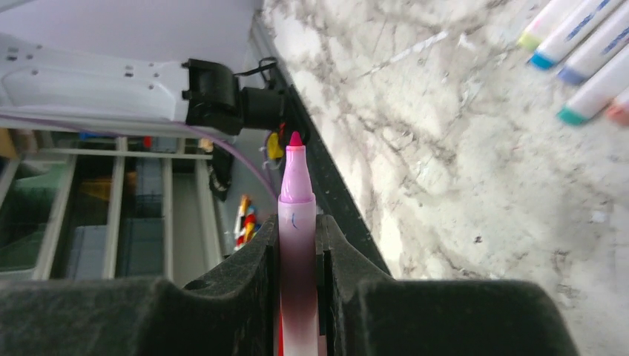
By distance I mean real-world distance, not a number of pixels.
Calculate the distance from the spot at (546, 215) to the spot at (468, 267).
0.061 m

How far back from the lens is the spot at (546, 215)?
0.169 m

How far into the scene is the spot at (437, 170), counting from the camera?
0.235 m

Which of the spot at (21, 199) and the spot at (595, 190) is the camera farther from?
the spot at (21, 199)

From this vantage point, how far off is the spot at (18, 161)?
2.173 m

How far away from the viewer does the spot at (468, 267) sit?
0.211 m

Find the distance between the spot at (61, 34) and the camera.
0.577 m

